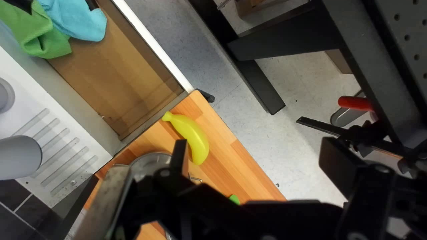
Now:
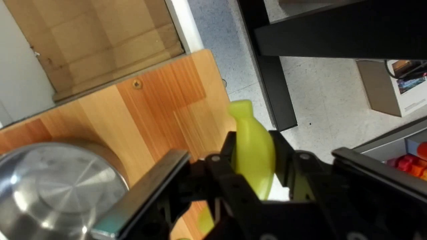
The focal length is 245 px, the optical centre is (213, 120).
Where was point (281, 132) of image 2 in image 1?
[275, 114]
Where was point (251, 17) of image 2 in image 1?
[221, 34]
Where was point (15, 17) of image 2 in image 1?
[88, 101]
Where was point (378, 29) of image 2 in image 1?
[297, 36]
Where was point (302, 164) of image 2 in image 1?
on the gripper
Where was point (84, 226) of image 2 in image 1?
hidden
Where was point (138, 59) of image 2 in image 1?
[159, 102]
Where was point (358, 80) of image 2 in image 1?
[324, 54]
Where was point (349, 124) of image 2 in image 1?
[329, 91]
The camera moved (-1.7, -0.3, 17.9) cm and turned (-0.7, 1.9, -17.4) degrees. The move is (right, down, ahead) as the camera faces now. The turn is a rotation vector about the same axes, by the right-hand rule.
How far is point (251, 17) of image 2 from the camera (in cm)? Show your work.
Same point in image 1: (221, 34)
Lens distortion: small
Without the rotation = (221, 34) rotated by (0.7, -1.9, 17.4) degrees = (239, 36)
Disparity in y = 36 - 17 = 19 px
Pixels from centre = 36 - 120 = -84 px
Depth = (focal length * move down - pixels from centre * move ahead) / disparity = (245 * (-0.3) - (-84) * 17.9) / 19 = (-73.5 - (-1503.6)) / 19 = 1430.1 / 19 = 75.3 cm
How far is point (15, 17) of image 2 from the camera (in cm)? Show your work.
Same point in image 1: (88, 101)
Lens distortion: small
Without the rotation = (88, 101) rotated by (0.7, -1.9, 17.4) degrees = (90, 59)
Disparity in x = 90 - 15 = 75 px
Pixels from centre = 90 - 213 = -123 px
Depth = (focal length * move right - pixels from centre * move ahead) / disparity = (245 * (-1.7) - (-123) * 17.9) / 75 = (-416.5 - (-2201.7)) / 75 = 1785.2 / 75 = 23.8 cm
